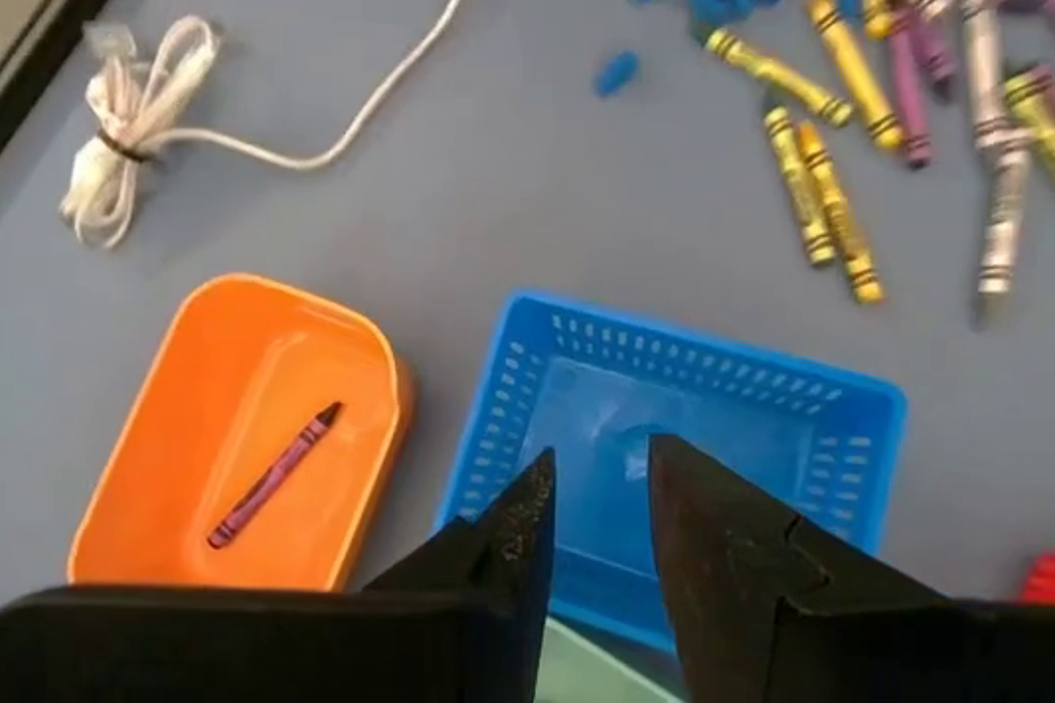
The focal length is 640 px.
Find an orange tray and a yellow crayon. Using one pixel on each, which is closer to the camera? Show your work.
Orange tray: pixel (271, 354), depth ~ 31.9 cm
Yellow crayon: pixel (860, 265), depth ~ 28.6 cm
Depths: 28.6 < 31.9
Answer: yellow crayon
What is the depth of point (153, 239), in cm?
35.0
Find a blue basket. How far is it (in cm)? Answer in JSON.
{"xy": [601, 378], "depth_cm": 29.9}
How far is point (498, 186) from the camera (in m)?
0.326
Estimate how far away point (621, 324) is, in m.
0.250
